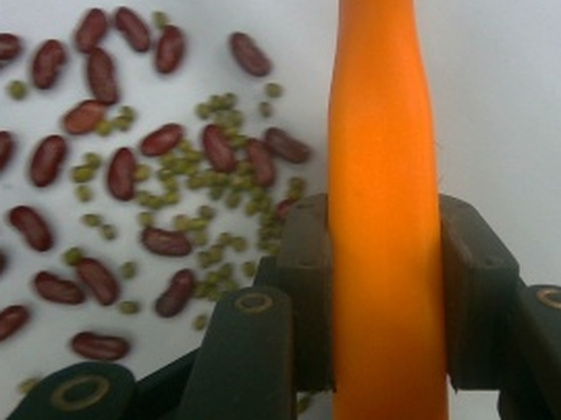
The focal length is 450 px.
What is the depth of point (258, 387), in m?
0.055
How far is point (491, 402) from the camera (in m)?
0.153
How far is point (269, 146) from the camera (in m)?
0.148
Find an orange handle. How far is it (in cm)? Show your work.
Position in the image: (389, 335)
Edges: (333, 238), (439, 235)
Apparent size = √((439 - 333)² + (238 - 235)²) = 106 px
Actual size ≈ 2.0 cm
Depth = focal length · actual size / apparent size = 450 · 2.0 / 106 = 8.5 cm
